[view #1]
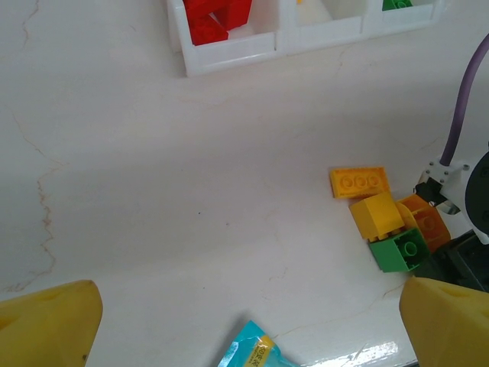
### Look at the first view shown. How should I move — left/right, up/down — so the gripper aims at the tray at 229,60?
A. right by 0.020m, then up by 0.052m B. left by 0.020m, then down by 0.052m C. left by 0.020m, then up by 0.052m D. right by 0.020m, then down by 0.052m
C

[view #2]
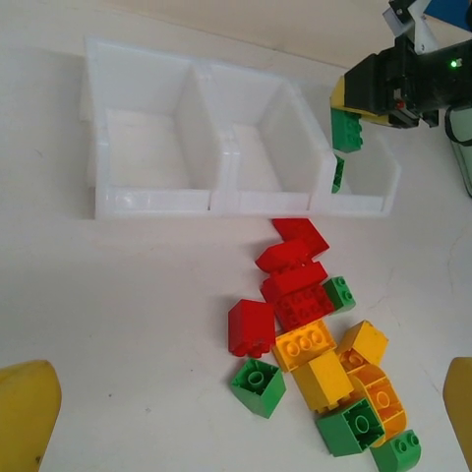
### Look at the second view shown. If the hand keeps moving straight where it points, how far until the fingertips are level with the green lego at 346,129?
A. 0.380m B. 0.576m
A

